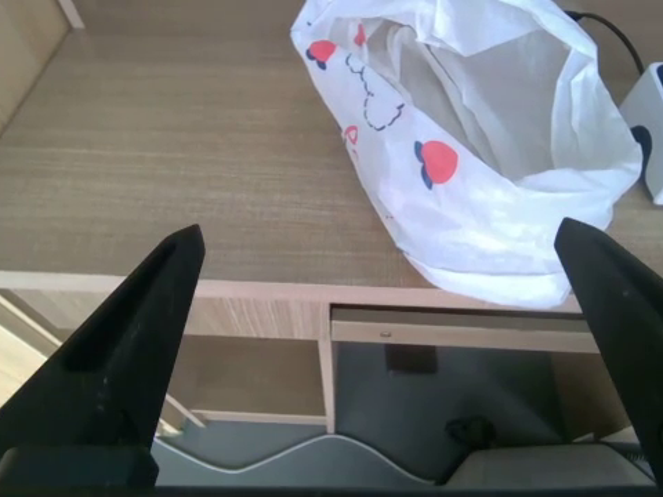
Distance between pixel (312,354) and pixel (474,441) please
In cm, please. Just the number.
38.6
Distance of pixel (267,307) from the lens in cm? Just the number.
41.0
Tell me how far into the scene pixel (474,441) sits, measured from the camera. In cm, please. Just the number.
92.7
